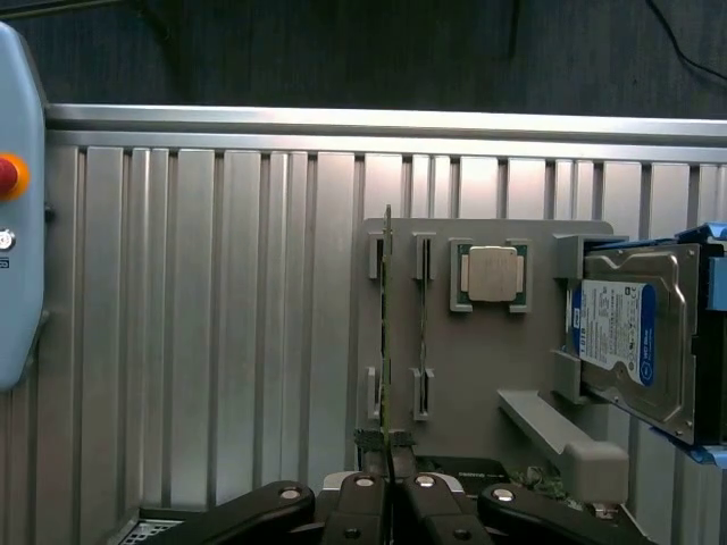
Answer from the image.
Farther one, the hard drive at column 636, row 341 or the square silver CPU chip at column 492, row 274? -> The square silver CPU chip
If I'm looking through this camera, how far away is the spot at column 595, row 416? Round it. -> 15 inches
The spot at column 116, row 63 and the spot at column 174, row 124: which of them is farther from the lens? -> The spot at column 116, row 63
